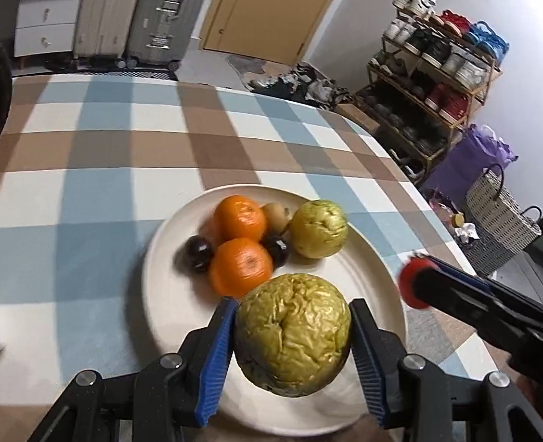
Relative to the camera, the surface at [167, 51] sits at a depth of 142 cm.
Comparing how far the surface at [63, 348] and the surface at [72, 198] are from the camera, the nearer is the surface at [63, 348].
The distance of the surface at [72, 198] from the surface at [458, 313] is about 28 cm.
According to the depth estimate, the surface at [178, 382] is 7 cm from the camera.
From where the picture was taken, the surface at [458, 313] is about 12 cm away.
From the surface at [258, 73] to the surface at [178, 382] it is 232 cm.
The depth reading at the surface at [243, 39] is 216 cm.
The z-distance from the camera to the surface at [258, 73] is 207 cm.
